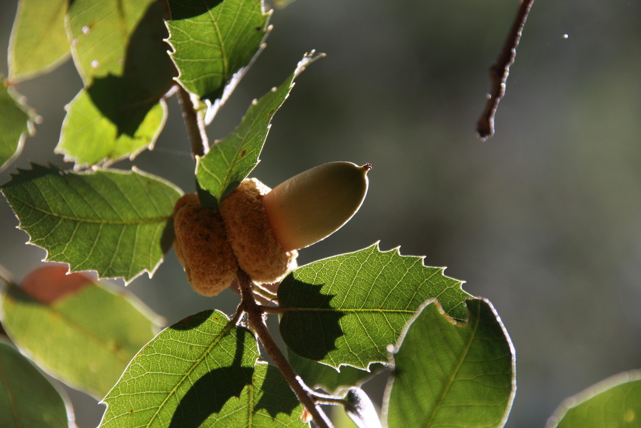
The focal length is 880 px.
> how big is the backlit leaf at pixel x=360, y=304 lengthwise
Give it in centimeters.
About 3.9 centimeters, I think.
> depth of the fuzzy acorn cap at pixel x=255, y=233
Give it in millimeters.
Roughly 190 millimeters from the viewpoint.
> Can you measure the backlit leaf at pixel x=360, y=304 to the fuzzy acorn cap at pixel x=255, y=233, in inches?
Close to 1.1 inches.
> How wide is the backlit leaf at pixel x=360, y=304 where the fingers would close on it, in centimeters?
I'd estimate 2.4 centimeters.
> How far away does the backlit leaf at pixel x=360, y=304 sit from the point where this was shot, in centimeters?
Looks like 18.8 centimeters.
